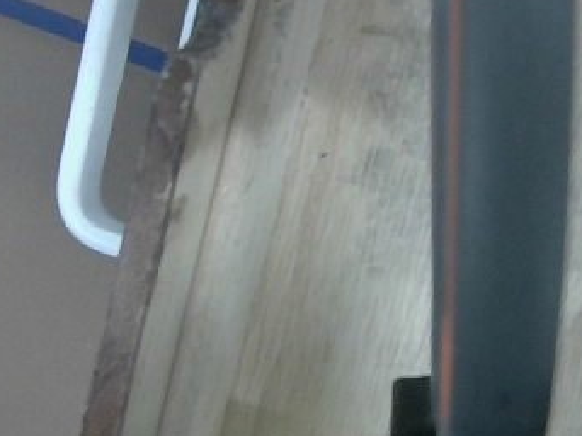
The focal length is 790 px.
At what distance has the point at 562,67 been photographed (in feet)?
0.303

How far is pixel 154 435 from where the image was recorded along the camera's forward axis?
22.3cm

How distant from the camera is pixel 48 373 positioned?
15.26 inches

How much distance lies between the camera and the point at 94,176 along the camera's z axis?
23.5cm

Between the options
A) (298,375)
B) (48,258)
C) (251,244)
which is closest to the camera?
(251,244)

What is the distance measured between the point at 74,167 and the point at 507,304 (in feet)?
0.525

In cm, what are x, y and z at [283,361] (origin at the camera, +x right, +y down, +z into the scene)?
(-0.2, 4.7, 26.2)

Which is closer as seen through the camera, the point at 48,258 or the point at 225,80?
the point at 225,80

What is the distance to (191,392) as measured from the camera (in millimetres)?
229

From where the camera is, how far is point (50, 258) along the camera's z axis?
1.251ft

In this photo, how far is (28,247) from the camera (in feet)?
1.254

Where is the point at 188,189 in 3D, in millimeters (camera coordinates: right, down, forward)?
(-25, -7, 202)

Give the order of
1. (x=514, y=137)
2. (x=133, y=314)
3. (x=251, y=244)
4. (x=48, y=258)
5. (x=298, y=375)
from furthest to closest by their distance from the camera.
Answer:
(x=48, y=258), (x=298, y=375), (x=251, y=244), (x=133, y=314), (x=514, y=137)

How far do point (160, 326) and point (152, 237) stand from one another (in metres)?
0.025

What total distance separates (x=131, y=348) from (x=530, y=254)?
0.126 m

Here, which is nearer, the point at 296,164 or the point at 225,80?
the point at 225,80

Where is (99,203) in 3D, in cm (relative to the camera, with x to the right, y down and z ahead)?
(-5.6, -0.4, 24.2)

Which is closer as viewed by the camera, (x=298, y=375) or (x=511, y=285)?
(x=511, y=285)

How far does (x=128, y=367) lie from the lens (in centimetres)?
20.0

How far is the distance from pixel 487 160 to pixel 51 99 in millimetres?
311

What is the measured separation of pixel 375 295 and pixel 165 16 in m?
0.175

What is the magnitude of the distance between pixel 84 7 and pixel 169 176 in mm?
204

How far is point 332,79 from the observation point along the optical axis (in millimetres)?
249
